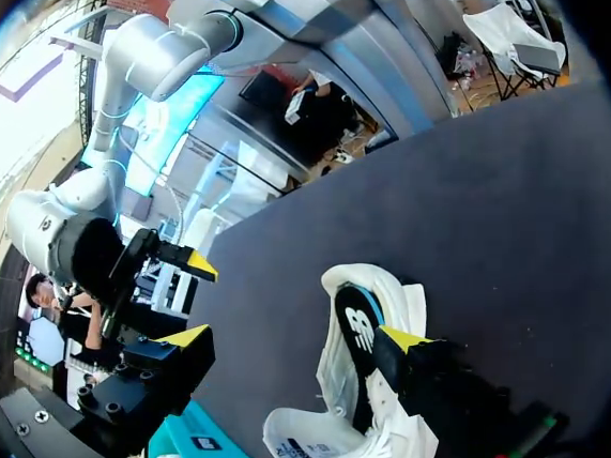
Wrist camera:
Compare the depth of the point at (408,367) and the point at (316,362). Which is farther?
A) the point at (408,367)
B) the point at (316,362)
B)
Compare the depth of the point at (266,182) and the point at (191,410). Which is farther?
A) the point at (266,182)
B) the point at (191,410)
A)
Compare the depth of the point at (456,335) and the point at (457,196). Which is farther?
A) the point at (456,335)
B) the point at (457,196)
B)
Please report the distance between the lens and the point at (441,200).
A) 28 centimeters
B) 54 centimeters
A)
How far apart, point to point, are the point at (456,335) and the point at (441,200)?
A) 18 centimeters
B) 5 centimeters
C) 9 centimeters
A)
I'd like to know the distance between the point at (408,367) and the point at (266,182).
A) 204 centimeters
B) 138 centimeters
A)
